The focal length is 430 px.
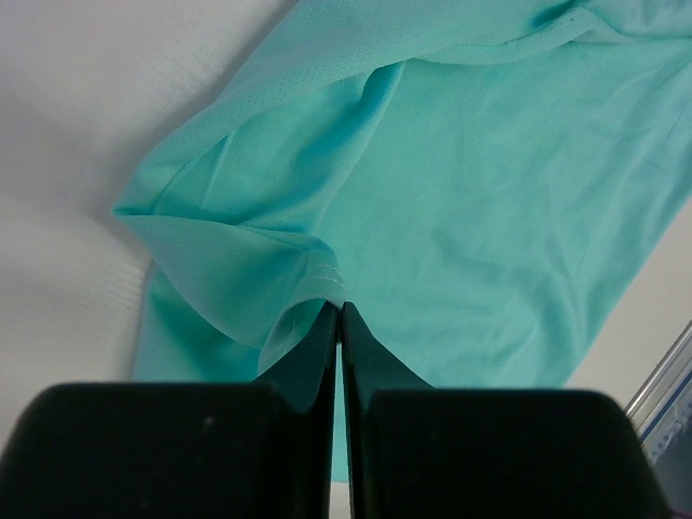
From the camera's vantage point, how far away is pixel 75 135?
0.149 metres

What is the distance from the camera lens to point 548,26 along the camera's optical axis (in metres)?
0.194

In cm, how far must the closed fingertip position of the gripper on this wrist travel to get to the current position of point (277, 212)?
5.5

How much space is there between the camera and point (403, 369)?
0.090 meters

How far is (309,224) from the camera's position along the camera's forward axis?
0.614ft

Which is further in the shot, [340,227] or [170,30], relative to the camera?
[340,227]

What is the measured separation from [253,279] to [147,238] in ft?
0.146

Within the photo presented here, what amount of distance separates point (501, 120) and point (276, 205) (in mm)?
131

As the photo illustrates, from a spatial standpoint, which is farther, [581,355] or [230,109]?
[581,355]

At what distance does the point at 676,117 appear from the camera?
0.939ft

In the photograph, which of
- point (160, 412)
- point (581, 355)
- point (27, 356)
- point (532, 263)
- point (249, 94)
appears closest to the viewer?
point (160, 412)

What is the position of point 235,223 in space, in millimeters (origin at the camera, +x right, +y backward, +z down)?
(-47, -178, -16)

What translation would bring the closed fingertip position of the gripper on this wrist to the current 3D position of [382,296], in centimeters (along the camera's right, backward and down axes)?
(2.3, -8.4, 0.1)

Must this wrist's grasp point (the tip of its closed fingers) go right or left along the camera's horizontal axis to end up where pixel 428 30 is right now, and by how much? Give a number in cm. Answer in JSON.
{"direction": "right", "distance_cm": 3.4}

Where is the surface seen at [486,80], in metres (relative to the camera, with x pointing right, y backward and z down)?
(0.070, -0.212, -0.091)

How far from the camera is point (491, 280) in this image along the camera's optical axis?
264 millimetres

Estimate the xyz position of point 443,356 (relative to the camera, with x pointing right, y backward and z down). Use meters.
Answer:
(0.062, -0.271, 0.060)

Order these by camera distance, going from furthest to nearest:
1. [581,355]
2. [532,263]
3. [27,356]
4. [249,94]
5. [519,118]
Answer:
[581,355] > [532,263] > [519,118] > [27,356] > [249,94]

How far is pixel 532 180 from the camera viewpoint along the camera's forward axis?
0.250 m

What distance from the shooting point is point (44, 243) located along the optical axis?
0.513 feet

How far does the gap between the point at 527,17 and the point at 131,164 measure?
0.183 m

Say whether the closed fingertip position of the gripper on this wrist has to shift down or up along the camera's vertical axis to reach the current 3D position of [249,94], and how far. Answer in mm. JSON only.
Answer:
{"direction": "up", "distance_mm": 76}

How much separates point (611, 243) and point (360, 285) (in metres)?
0.202

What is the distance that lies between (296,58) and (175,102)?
48mm

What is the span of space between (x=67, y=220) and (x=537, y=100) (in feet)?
0.766

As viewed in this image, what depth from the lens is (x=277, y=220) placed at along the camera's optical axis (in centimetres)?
18.0
